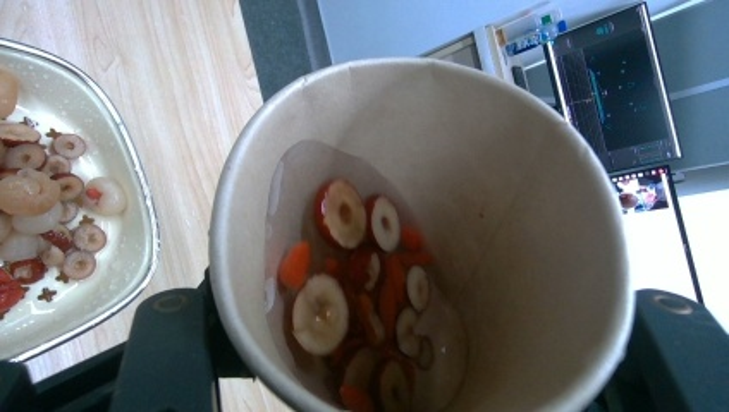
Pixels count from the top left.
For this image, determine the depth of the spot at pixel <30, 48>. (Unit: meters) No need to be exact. 0.18
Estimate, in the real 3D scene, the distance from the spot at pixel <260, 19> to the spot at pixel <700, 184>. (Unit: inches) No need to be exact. 77
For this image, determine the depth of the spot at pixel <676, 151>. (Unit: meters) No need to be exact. 1.38
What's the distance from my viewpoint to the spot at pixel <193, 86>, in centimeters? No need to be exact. 40
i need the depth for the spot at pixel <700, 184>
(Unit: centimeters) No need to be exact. 160
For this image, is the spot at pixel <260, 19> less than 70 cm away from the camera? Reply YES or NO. NO.
